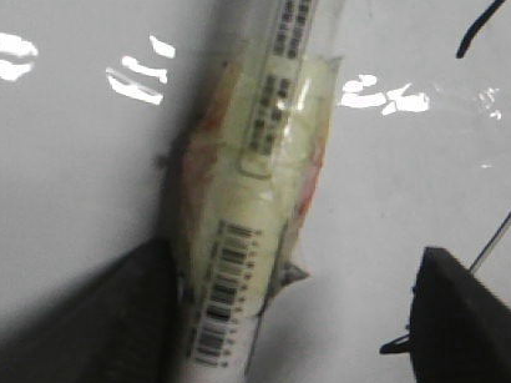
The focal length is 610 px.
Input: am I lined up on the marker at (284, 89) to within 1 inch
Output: no
